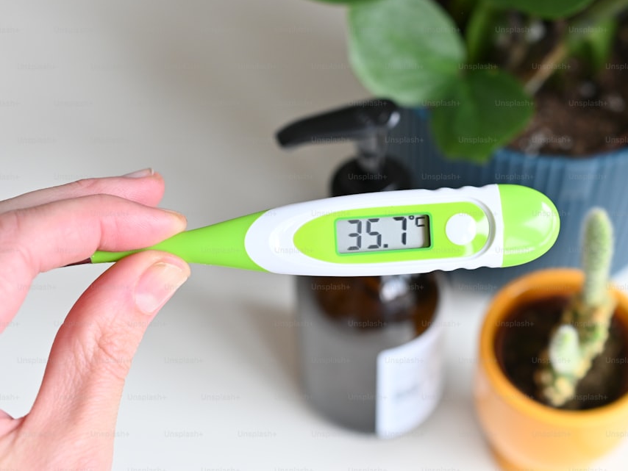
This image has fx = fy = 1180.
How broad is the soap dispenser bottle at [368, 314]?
Approximately 2.2 in.
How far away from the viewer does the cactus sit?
It's 17.5 in away.
